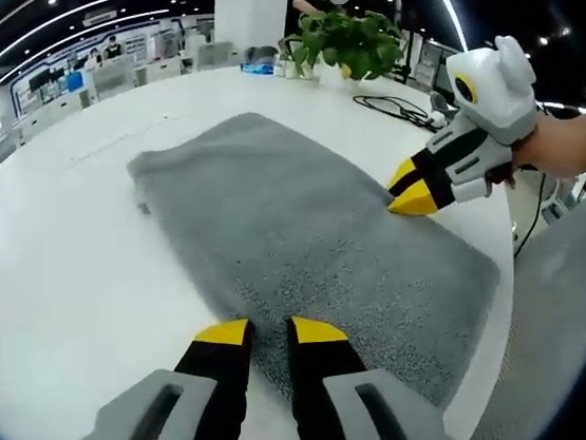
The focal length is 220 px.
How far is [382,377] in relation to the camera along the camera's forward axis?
0.056 m

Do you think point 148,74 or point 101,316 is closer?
point 101,316

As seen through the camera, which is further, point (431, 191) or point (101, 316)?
point (431, 191)

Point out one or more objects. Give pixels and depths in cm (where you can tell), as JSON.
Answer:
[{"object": "grey towel", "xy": [307, 226], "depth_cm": 15.9}, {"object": "potted plant", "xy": [344, 40], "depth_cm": 46.0}, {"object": "white table", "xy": [64, 259]}]

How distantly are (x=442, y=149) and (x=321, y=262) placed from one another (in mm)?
164

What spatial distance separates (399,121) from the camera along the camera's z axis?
0.463 m

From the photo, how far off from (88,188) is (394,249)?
0.342 metres

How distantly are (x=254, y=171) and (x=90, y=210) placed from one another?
0.189 metres

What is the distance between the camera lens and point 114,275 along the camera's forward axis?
0.127m

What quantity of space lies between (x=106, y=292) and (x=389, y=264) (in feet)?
0.684

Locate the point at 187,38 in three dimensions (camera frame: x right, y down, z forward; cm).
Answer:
(-144.6, -260.4, 213.2)

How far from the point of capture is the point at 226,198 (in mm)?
168

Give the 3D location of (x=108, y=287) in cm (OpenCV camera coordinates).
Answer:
(-13.7, 5.1, 11.9)

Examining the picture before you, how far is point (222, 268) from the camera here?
13.0 centimetres

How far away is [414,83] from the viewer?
2.467 m

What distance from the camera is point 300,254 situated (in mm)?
142

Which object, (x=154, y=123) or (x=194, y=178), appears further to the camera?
(x=154, y=123)

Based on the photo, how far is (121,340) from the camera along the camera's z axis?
9.7 cm
